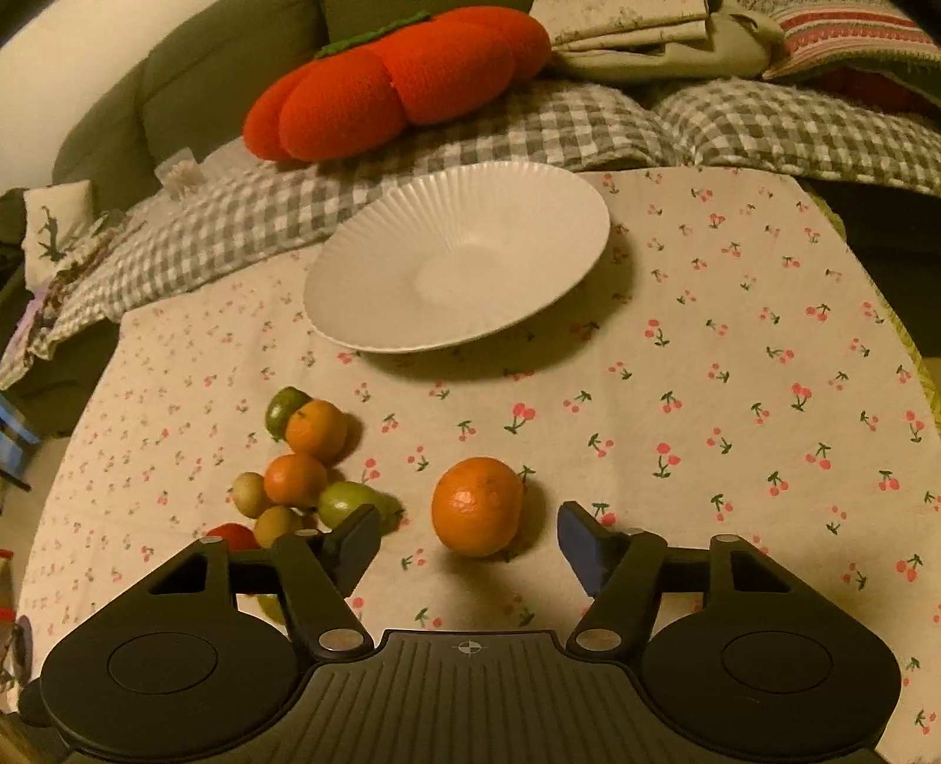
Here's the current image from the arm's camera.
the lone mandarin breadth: 4 centimeters
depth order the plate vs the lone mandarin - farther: The plate
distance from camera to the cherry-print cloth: 20 centimeters
